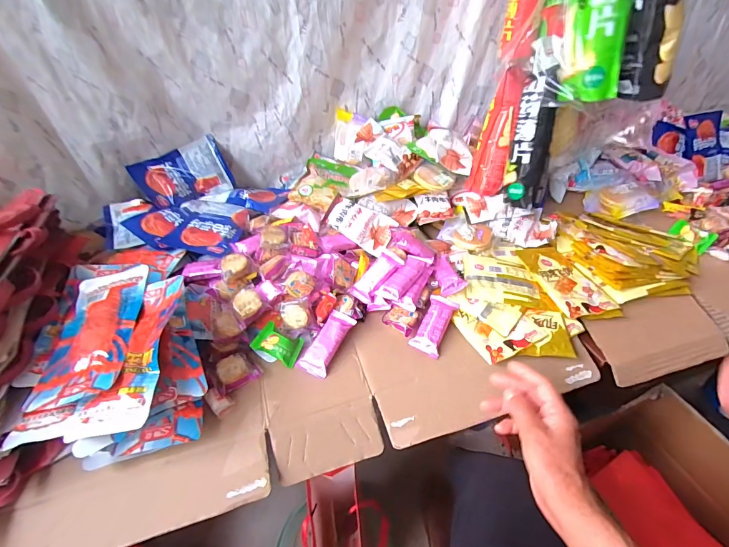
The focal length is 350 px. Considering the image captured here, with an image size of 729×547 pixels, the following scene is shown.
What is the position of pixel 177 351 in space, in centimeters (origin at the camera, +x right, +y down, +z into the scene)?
(-23.2, 9.6, 43.4)

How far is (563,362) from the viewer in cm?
50.8

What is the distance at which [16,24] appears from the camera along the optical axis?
0.511 m

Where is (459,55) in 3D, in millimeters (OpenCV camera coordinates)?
(203, -467, 750)

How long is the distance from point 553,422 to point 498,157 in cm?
46.4

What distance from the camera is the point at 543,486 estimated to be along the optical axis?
1.070ft

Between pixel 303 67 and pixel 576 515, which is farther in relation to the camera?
pixel 303 67

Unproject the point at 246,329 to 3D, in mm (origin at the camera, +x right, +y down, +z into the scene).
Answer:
(-176, 83, 521)

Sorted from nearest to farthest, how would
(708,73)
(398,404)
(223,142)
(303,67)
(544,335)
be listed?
(398,404), (544,335), (303,67), (223,142), (708,73)

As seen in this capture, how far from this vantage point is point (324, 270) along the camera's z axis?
1.857 ft

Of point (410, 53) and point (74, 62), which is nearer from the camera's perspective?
point (74, 62)

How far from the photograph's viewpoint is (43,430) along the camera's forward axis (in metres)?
0.391

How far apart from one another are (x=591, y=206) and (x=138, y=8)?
89.0 cm

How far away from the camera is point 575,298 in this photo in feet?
1.841

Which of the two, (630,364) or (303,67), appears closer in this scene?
(630,364)

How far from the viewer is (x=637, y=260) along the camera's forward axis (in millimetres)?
559

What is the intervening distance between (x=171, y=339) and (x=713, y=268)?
2.958 ft

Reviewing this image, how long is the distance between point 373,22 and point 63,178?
26.48 inches

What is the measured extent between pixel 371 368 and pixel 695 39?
3.725 feet

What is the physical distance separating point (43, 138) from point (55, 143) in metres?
0.024

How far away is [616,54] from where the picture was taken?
0.448 m

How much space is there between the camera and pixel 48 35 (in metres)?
0.535

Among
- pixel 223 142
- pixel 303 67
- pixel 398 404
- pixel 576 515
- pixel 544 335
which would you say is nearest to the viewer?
pixel 576 515
